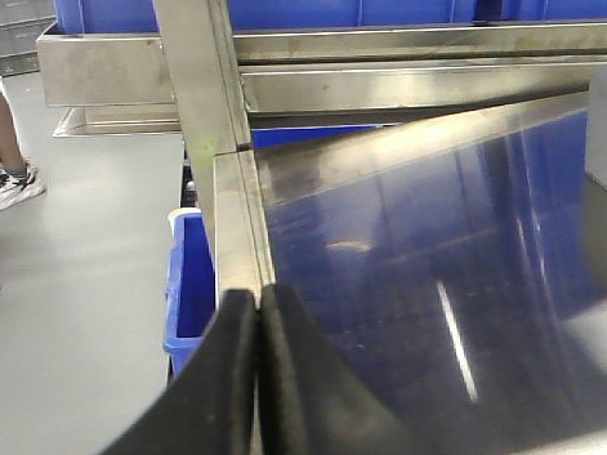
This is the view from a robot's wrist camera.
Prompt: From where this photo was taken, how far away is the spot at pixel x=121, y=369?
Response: 1.631 m

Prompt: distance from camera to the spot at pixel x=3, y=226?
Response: 2.346 m

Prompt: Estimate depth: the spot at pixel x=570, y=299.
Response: 0.371 m

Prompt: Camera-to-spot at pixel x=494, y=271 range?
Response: 0.401 m

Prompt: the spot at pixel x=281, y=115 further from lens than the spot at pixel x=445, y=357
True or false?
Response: true

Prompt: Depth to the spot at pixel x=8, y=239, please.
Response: 2.255 m

